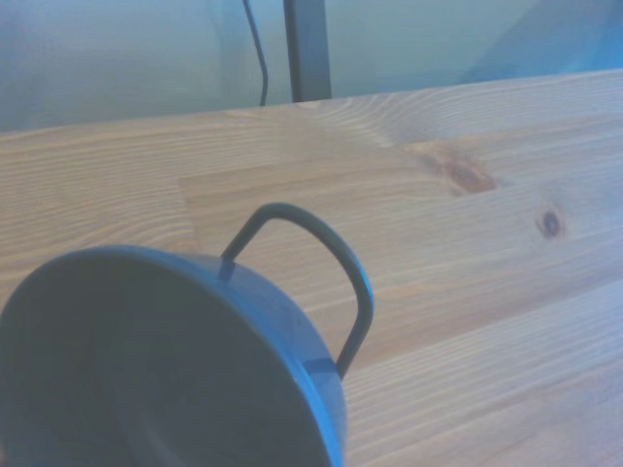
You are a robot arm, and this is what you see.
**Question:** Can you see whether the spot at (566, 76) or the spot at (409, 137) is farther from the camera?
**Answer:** spot at (566, 76)

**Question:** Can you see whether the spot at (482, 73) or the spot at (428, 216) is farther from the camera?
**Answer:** spot at (482, 73)

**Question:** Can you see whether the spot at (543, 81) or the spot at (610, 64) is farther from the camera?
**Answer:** spot at (610, 64)

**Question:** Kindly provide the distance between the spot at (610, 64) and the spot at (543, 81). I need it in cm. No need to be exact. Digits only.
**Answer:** 67

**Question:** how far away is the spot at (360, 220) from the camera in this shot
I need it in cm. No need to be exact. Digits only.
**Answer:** 34

